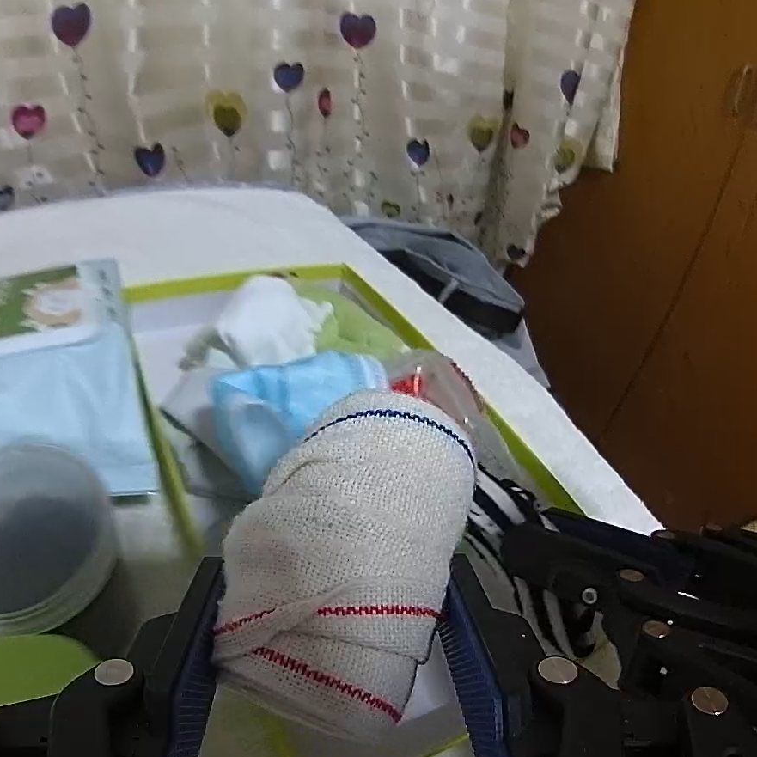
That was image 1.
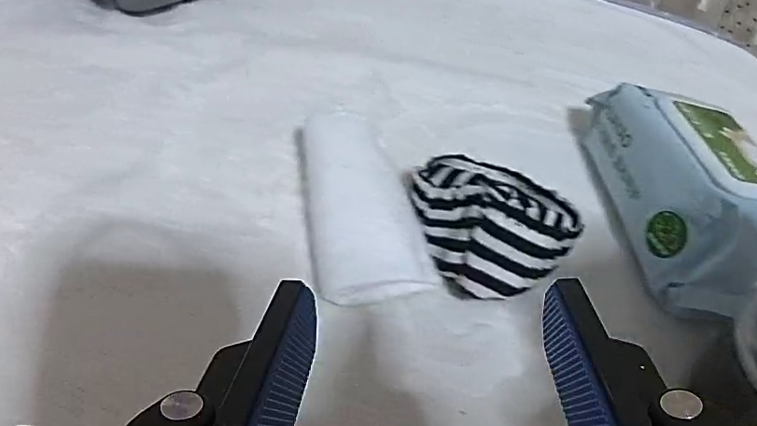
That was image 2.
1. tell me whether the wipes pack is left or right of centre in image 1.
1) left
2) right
1) left
